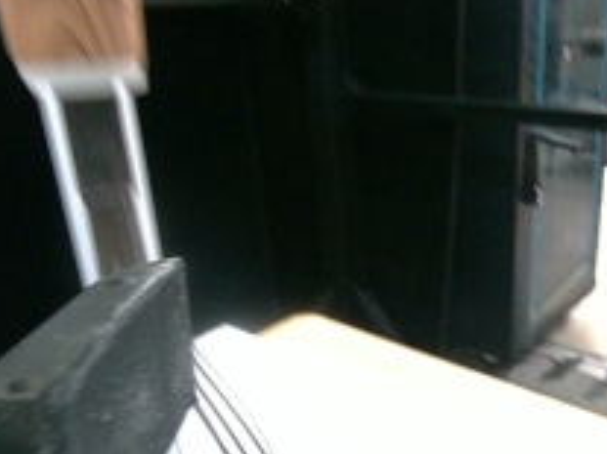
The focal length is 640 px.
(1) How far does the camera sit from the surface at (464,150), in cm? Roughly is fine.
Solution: Roughly 153 centimetres.
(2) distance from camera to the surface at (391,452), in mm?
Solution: 464 millimetres or so.
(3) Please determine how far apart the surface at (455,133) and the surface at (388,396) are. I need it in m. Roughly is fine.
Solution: I'd say 0.99 metres.
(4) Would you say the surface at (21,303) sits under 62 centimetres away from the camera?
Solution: Nope.
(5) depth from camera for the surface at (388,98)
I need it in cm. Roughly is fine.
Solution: 131 centimetres, roughly.
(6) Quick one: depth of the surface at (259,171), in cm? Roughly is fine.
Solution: Depth: 144 centimetres.
